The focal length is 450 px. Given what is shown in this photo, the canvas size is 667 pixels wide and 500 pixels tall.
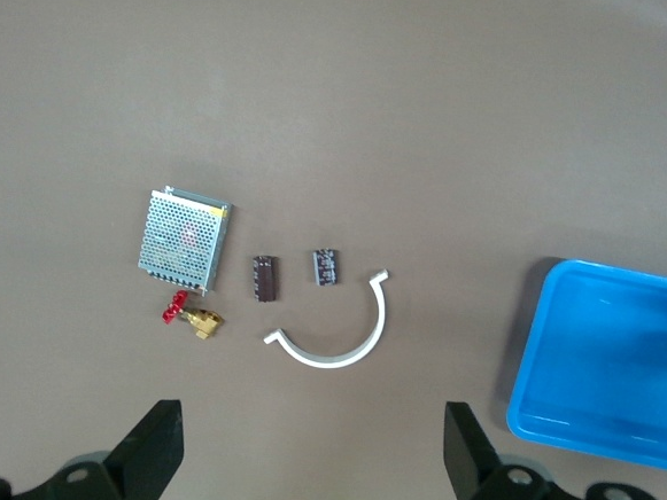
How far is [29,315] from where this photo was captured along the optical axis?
26.65 inches

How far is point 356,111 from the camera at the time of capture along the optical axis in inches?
23.52

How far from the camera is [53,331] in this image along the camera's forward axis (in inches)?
26.69

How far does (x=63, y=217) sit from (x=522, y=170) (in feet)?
2.14

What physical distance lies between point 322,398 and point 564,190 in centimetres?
45.1

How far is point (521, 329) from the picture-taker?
2.044 feet

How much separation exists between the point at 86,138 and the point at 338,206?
1.205 ft

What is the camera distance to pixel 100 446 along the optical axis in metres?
0.70

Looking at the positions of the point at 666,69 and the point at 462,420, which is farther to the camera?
the point at 666,69

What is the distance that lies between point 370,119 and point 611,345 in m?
0.46

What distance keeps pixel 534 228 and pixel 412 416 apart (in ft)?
1.06

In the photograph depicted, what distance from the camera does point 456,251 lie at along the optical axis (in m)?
0.61

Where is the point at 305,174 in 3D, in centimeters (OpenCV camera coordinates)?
(-3.7, -10.3, 61.5)

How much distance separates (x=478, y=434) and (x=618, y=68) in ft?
2.02

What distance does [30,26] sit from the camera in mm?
614

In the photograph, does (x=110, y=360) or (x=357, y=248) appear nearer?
(x=357, y=248)

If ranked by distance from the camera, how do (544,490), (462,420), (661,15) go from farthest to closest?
(661,15) > (462,420) > (544,490)

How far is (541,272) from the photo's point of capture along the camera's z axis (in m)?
0.61

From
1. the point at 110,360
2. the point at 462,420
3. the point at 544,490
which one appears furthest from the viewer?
the point at 110,360

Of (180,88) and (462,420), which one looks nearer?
(462,420)

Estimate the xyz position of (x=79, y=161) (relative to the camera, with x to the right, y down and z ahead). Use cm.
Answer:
(-36.0, -12.6, 63.6)

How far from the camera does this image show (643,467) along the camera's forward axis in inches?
25.18

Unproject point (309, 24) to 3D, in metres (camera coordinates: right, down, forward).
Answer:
(-0.031, -0.296, 0.586)
